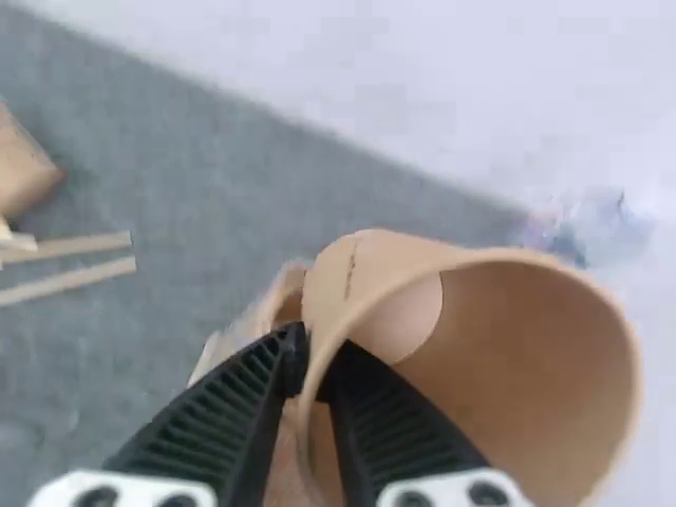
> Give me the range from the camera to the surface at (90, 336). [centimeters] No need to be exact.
It's 34 centimeters away.
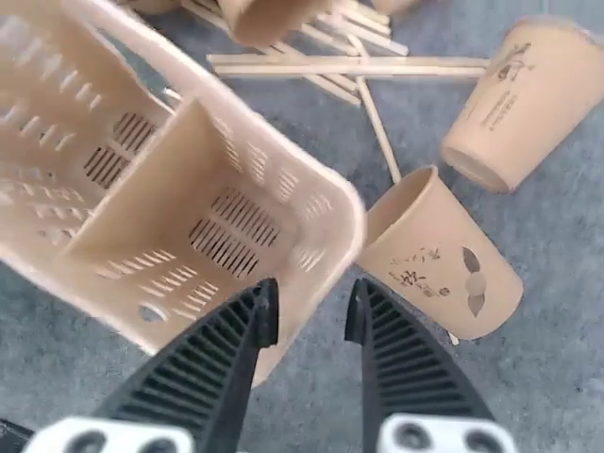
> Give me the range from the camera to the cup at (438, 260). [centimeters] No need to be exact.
It's 22 centimeters away.
